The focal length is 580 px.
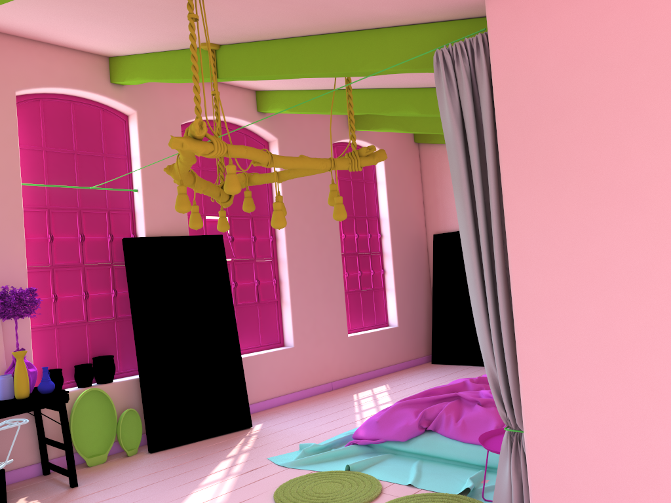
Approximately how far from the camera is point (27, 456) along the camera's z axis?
17.4 feet

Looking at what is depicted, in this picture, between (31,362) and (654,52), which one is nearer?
(654,52)

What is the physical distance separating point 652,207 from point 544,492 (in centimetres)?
139

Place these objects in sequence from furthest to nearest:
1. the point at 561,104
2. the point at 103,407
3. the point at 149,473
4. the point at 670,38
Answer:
the point at 103,407 → the point at 149,473 → the point at 561,104 → the point at 670,38

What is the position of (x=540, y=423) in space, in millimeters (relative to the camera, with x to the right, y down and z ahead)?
(964, 776, 2726)

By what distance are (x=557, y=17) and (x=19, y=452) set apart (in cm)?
547

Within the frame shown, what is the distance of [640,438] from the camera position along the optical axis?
2.43 meters

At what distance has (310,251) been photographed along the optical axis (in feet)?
26.8

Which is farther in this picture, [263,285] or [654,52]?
[263,285]

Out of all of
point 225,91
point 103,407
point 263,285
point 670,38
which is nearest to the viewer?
point 670,38

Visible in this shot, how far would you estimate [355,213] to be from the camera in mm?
9273

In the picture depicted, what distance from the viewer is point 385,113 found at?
20.4ft

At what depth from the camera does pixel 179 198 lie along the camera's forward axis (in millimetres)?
3605

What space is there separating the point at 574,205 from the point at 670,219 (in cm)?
39

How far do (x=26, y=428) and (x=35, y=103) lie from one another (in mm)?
3155

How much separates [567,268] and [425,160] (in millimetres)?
7869

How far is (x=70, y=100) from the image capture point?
607 cm

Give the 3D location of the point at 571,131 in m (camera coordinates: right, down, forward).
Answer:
(1.05, -0.57, 2.59)

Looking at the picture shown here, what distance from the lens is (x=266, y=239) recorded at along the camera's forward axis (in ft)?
25.8

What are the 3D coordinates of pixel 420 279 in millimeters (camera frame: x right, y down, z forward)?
(1468, 366, 10051)

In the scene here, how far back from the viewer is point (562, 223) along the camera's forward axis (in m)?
2.63

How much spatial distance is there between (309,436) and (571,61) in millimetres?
4493

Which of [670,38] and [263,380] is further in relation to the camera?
[263,380]
